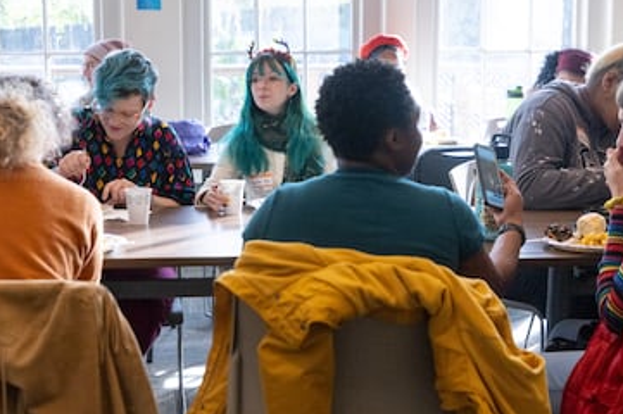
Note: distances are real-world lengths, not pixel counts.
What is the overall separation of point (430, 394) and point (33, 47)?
14.8 ft

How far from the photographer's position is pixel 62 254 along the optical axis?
2109 mm

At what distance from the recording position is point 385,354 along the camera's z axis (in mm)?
1648

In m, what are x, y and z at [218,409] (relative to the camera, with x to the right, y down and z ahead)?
(-0.18, 0.38, 1.80)

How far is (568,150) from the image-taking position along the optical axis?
310 cm

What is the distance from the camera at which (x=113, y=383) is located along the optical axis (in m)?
1.72

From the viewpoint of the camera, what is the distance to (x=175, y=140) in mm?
3288

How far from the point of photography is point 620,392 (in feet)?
6.65

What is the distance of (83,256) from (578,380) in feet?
3.77

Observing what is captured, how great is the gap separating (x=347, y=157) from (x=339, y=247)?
19 centimetres

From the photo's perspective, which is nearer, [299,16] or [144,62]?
[144,62]

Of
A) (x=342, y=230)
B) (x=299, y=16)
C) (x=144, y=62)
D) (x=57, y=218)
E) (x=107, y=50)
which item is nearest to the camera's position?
(x=342, y=230)

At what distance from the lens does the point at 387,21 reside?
578 cm

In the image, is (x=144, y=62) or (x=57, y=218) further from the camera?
(x=144, y=62)

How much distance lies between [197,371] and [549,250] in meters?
1.74

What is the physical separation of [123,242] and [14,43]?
345 cm

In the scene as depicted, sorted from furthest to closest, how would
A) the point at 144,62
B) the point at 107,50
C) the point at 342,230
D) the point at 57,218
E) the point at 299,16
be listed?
the point at 299,16 → the point at 107,50 → the point at 144,62 → the point at 57,218 → the point at 342,230

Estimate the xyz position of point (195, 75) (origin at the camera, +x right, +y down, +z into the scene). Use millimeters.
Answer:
(-709, -810, 5772)

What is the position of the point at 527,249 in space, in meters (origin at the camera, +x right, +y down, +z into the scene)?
(0.56, 0.11, 2.48)

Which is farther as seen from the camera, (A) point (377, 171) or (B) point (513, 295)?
(B) point (513, 295)

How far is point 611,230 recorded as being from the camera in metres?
2.18

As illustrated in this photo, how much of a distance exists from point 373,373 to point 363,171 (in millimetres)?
395

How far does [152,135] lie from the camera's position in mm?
3245
